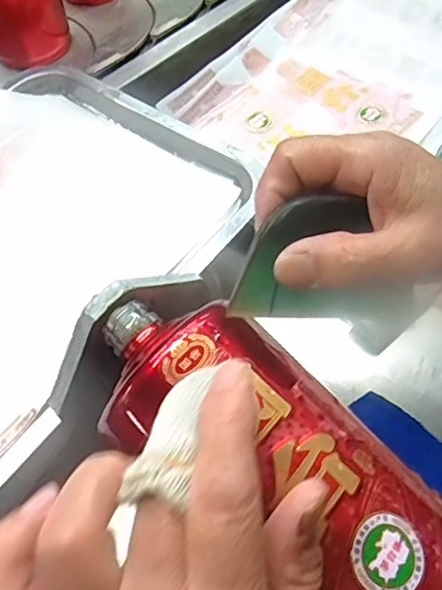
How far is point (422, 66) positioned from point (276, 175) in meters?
0.370

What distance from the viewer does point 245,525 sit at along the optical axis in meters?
0.172

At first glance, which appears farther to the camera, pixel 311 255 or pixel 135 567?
pixel 311 255

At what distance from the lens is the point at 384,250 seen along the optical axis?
21.5cm

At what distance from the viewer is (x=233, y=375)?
19.8 cm

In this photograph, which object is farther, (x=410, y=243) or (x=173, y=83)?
(x=173, y=83)

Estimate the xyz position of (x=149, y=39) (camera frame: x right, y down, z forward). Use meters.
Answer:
(-0.071, -0.255, 0.540)

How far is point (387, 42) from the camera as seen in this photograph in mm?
527

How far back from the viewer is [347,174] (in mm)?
223

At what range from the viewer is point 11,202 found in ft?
1.428

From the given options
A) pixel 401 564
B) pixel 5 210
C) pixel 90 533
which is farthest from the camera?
pixel 5 210

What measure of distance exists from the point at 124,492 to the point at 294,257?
0.105 metres

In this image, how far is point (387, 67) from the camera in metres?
0.509

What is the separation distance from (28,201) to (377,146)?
0.987 feet

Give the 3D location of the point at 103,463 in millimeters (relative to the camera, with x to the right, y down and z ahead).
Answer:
(-36, 53, 191)

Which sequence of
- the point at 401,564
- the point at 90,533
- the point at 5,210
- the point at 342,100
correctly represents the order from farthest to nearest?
the point at 342,100 → the point at 5,210 → the point at 401,564 → the point at 90,533

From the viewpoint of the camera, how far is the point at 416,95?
483 mm

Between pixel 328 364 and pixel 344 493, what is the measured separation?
15.7 centimetres

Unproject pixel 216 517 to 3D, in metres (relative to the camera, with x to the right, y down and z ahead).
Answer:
(0.000, 0.063, 0.171)

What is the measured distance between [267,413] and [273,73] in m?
0.399

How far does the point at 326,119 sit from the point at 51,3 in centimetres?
28.0

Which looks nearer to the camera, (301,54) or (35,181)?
(35,181)

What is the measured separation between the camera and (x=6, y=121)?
0.450m
